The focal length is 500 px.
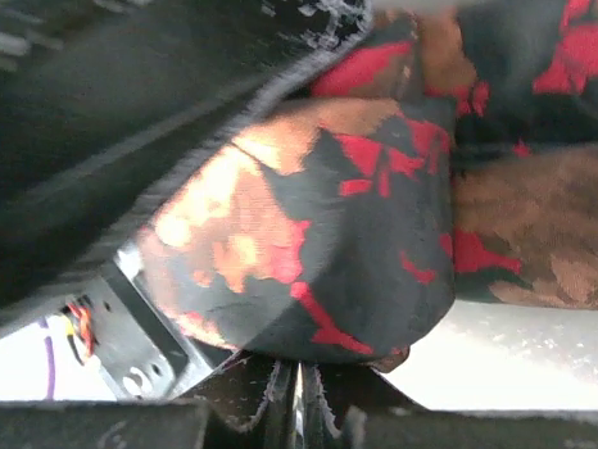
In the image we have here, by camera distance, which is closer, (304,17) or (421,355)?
(304,17)

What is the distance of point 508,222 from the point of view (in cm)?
10.0

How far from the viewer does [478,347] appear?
13.0cm

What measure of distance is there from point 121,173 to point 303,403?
0.046m

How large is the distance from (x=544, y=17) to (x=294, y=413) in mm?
81

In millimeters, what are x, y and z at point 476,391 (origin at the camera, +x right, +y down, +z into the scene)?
(49, 46, 136)

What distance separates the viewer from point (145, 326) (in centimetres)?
24.0

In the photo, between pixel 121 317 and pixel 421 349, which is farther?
pixel 121 317

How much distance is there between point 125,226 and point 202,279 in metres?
0.035

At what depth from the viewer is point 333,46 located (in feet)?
0.284

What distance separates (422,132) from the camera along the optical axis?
3.49 inches

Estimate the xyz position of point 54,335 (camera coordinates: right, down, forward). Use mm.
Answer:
(-164, 74, 337)

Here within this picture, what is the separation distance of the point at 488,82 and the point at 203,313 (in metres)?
0.072

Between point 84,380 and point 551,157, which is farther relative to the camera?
point 84,380

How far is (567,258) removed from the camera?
0.094 meters

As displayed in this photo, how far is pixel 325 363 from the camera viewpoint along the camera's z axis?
0.092m

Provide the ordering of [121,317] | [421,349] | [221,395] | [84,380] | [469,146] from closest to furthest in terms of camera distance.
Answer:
[221,395] < [469,146] < [421,349] < [121,317] < [84,380]

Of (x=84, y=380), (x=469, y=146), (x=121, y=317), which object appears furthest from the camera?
(x=84, y=380)

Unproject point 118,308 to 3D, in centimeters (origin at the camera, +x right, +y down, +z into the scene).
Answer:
(-8.8, 4.1, 24.7)

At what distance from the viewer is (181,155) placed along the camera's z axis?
71 mm

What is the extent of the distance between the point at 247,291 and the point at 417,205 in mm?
34

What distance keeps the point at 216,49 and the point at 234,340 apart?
0.177ft

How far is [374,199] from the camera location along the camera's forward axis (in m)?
0.085
